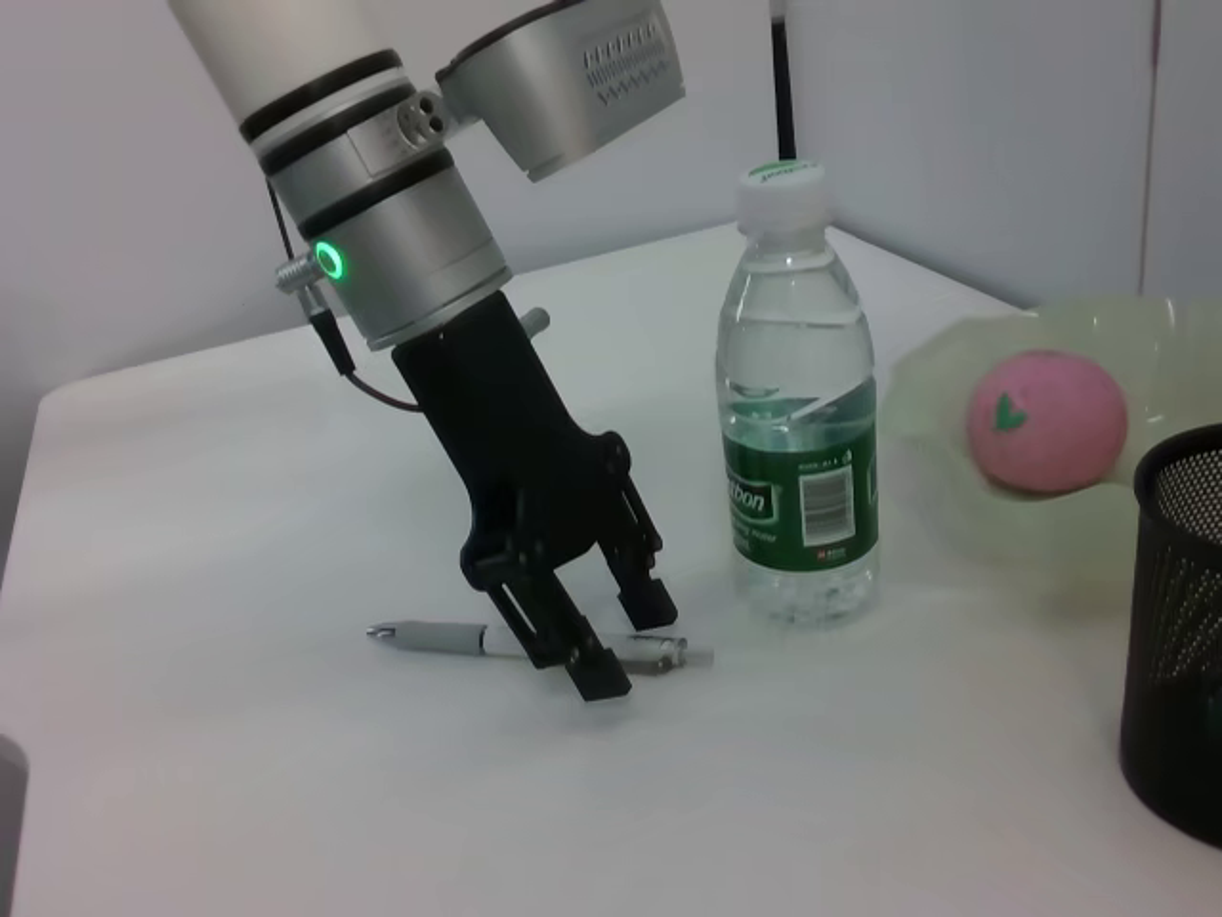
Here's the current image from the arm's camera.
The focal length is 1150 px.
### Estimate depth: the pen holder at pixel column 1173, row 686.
33.6 cm

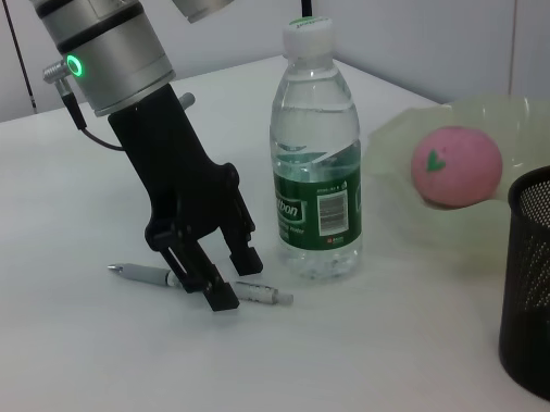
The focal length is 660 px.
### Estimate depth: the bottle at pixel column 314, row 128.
41.6 cm

